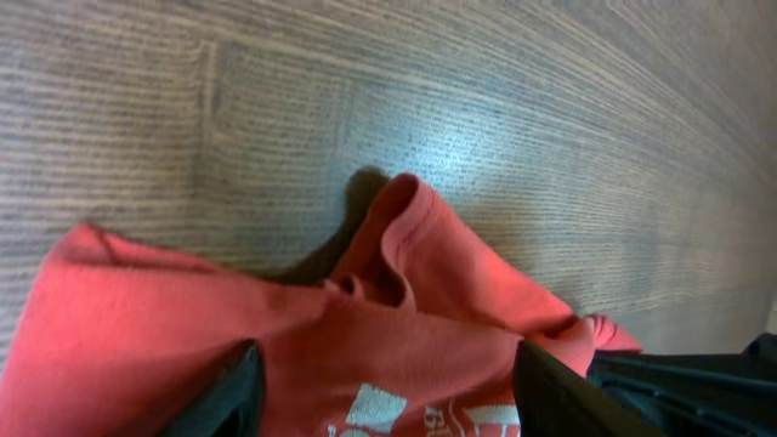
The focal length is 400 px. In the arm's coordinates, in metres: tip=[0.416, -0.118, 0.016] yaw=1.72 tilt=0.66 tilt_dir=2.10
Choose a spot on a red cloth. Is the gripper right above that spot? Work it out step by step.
Red cloth: at (386, 341)
Where the gripper would land: (364, 341)
Gap right in the image ~ 0.007 m
Gap up in the image ~ -0.001 m
Image right, in the arm's axes = (cos(yaw), sin(yaw)) = (cos(1.72), sin(1.72)) = (-0.149, 0.989)
Image up, in the arm's axes = (-sin(yaw), cos(yaw)) = (-0.989, -0.149)
Move = gap right * image right + gap up * image up = 0.007 * (-0.149, 0.989) + (-0.001) * (-0.989, -0.149) = (0.000, 0.007) m
Target = tip + move = (0.416, -0.118) + (0.000, 0.007) = (0.416, -0.111) m
Distance to move = sqrt(0.000**2 + 0.007**2) = 0.007 m
Lined up (within 0.02 m)? 0.007 < 0.02, so yes
